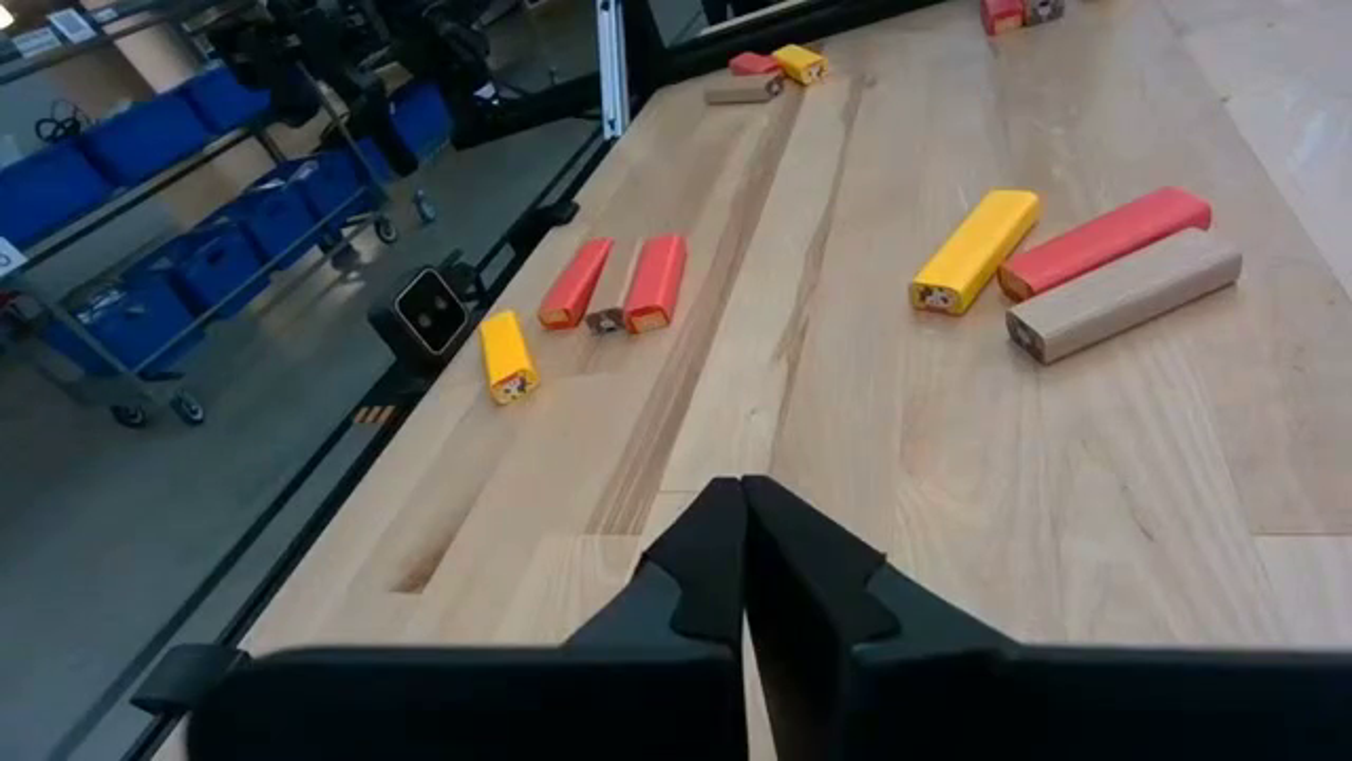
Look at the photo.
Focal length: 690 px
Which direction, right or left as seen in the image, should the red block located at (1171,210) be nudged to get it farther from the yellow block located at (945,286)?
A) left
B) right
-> B
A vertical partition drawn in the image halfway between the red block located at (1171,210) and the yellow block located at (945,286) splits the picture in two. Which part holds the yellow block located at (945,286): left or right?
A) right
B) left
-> B
